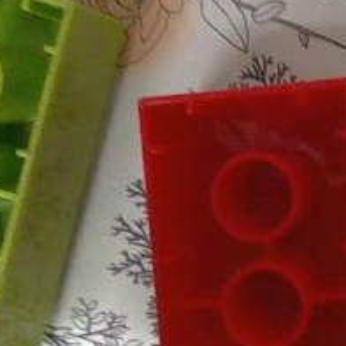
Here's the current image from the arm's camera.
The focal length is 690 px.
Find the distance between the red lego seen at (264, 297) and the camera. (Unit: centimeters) 10.4 cm
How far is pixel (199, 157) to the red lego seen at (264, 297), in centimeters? 2.3 cm
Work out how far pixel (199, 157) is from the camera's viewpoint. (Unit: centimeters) 10.4 cm
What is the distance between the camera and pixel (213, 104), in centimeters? 10.0 cm
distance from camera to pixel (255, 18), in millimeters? 120 mm
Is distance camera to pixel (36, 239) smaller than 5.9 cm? no
